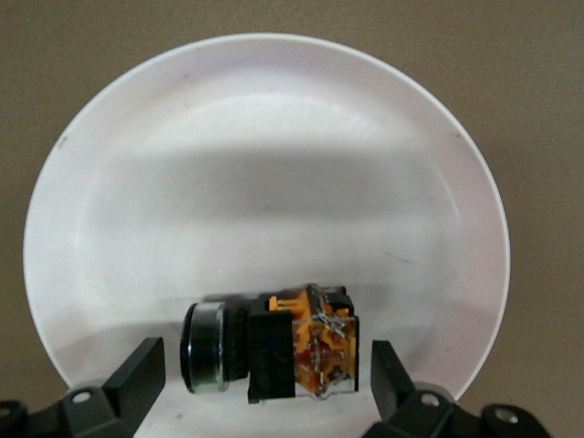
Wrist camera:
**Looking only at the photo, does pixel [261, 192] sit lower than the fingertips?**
no

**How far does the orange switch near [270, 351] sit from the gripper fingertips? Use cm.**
3.5 cm

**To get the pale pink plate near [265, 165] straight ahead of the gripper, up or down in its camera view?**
up

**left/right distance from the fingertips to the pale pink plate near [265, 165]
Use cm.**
0.1 cm left

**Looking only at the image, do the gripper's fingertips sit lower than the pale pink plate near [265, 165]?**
yes

